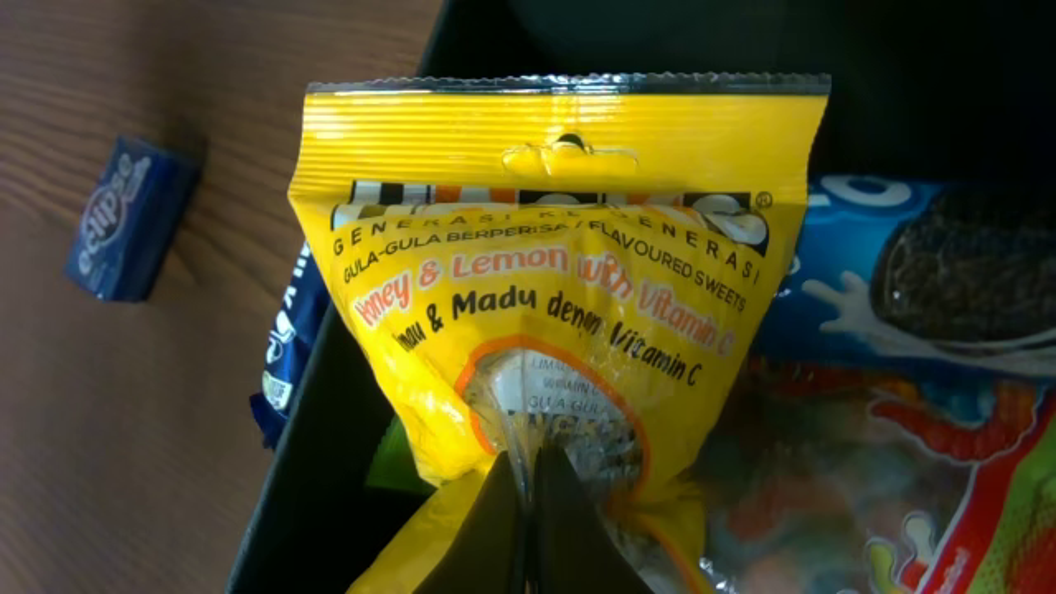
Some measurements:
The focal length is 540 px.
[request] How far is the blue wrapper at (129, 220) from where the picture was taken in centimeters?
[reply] Roughly 25.0 centimetres.
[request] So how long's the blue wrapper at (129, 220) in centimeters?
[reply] It comes to about 7.6 centimetres.
